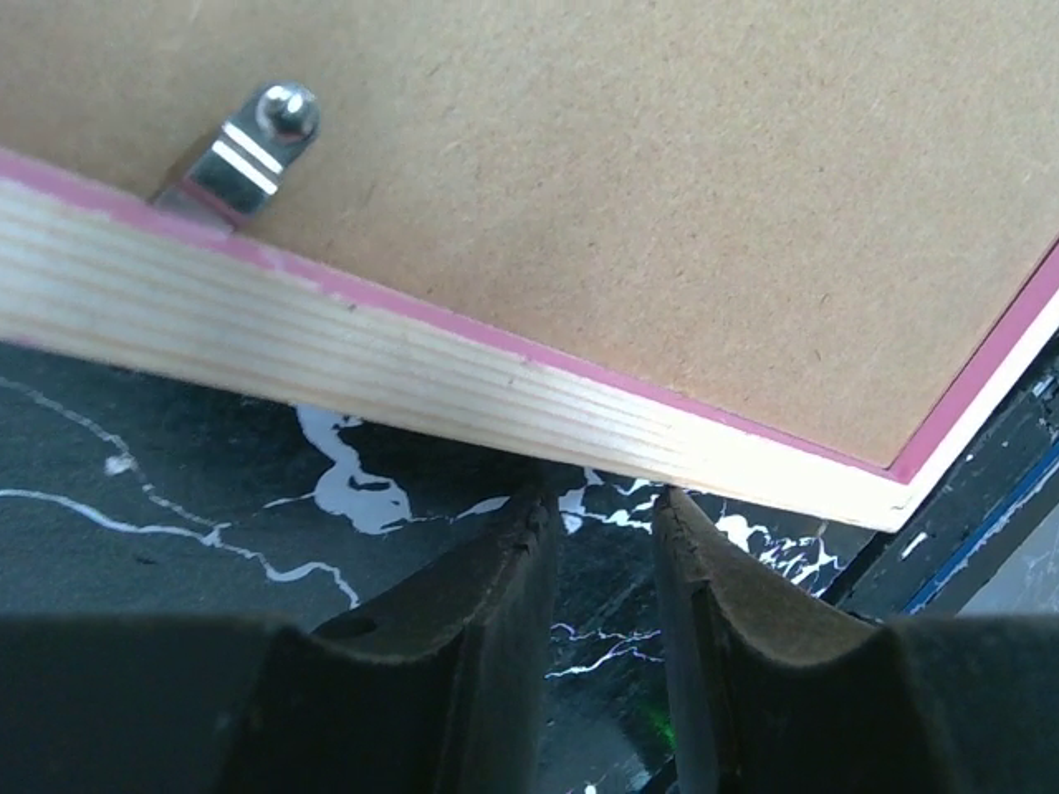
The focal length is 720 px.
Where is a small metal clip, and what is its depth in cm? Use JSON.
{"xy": [224, 182], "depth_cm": 8.3}
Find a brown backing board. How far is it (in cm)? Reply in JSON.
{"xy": [745, 194], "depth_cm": 12.8}
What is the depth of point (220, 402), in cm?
10.3
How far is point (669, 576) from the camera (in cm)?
11.3
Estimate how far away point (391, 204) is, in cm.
9.7
